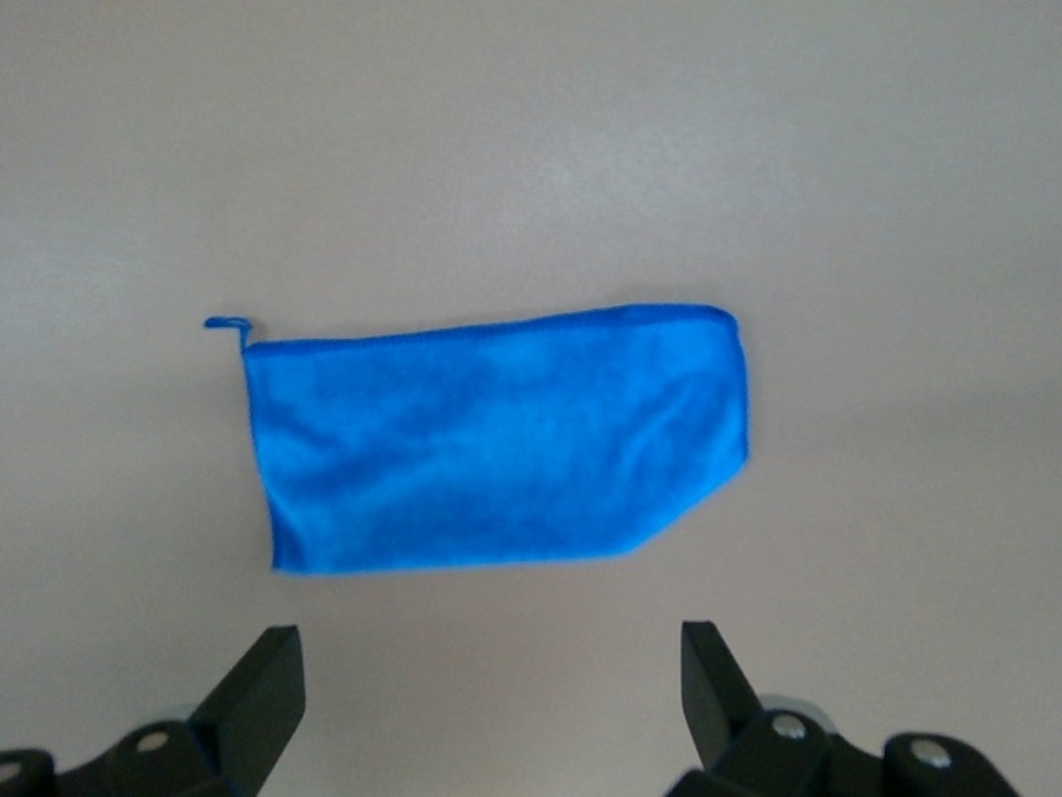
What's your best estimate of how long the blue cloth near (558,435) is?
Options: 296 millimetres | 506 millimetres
296 millimetres
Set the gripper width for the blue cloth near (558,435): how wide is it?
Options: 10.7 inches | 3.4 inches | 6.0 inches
6.0 inches
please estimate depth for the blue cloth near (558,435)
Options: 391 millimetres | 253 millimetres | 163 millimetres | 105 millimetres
391 millimetres
